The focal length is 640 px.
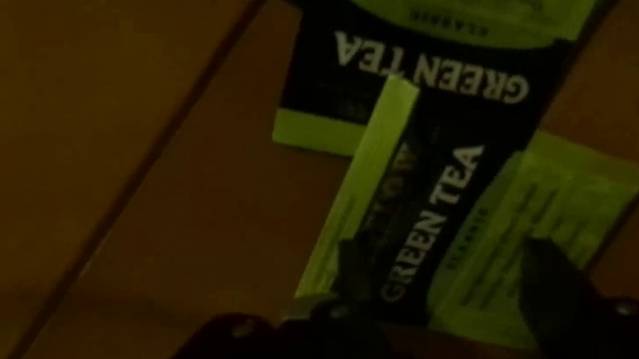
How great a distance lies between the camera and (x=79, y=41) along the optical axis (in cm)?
14.6

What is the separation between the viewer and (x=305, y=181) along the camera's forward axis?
0.167 metres

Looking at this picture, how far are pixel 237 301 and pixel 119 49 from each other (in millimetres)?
74

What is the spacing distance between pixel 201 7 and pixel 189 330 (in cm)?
8.8

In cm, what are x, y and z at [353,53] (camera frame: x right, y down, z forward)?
(0.8, -3.0, 15.1)

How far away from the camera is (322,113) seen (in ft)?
0.516

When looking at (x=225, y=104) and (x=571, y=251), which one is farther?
(x=571, y=251)

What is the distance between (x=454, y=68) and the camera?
6.10 inches

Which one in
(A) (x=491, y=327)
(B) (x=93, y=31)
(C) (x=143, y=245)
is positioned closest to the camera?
(B) (x=93, y=31)

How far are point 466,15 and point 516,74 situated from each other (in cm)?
2.1

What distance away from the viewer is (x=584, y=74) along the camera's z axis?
6.58 inches

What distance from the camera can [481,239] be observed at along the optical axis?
0.173 metres

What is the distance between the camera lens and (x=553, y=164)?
6.63 inches

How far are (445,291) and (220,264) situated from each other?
0.207 feet

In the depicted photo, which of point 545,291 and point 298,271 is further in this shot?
point 298,271

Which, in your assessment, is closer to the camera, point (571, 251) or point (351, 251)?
point (351, 251)

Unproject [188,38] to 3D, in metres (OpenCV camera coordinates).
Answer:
(-0.030, -0.033, 0.150)

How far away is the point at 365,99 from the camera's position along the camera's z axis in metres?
0.157

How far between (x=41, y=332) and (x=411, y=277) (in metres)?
0.101

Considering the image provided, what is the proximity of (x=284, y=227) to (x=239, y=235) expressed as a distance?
0.012m

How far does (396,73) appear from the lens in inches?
6.06

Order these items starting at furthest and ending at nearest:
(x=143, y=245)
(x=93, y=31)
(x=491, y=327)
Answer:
(x=491, y=327) > (x=143, y=245) > (x=93, y=31)

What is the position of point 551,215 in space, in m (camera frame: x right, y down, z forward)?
(0.063, 0.010, 0.174)
